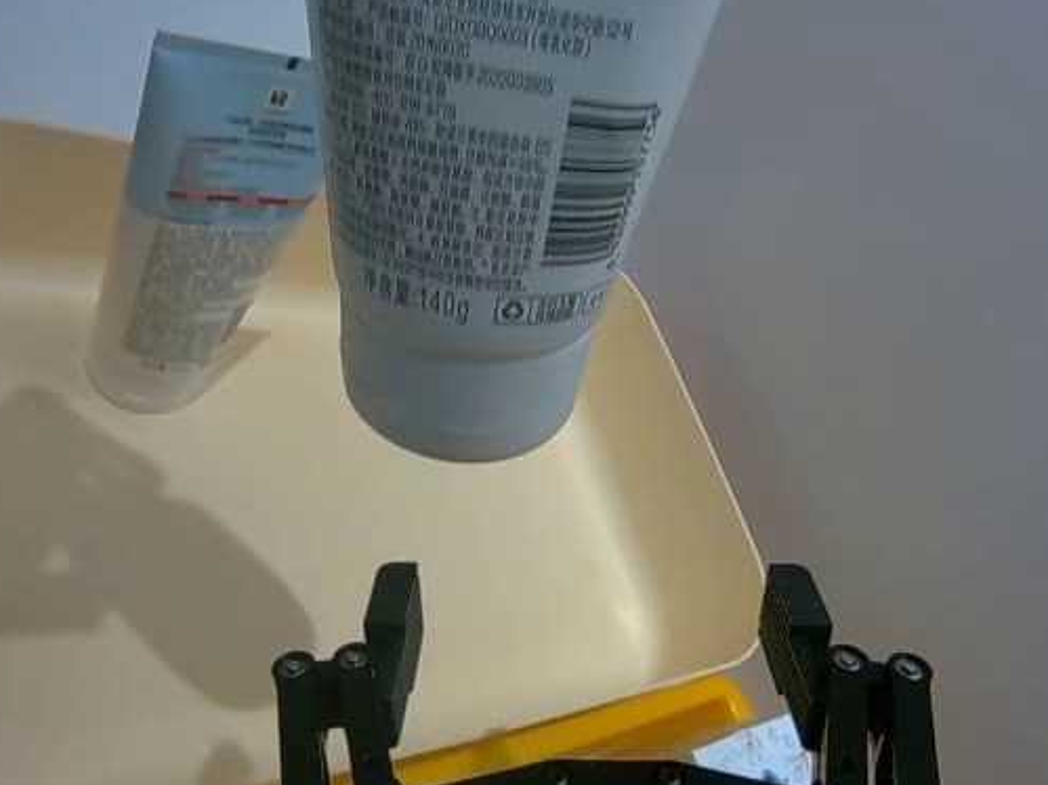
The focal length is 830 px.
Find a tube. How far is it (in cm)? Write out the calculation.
Position in the image: (225, 179)
Edge pixels: (120, 213), (278, 247)
Size in the image = sqrt((278 - 120)**2 + (247 - 213)**2) = 162 px
Actual size ~ 5.2 cm
Distance from the camera = focal length * actual size / size in the image = 830 * 5.2 / 162 = 26.6 cm
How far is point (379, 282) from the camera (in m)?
0.13
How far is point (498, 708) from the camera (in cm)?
36.6
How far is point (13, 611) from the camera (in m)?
0.29
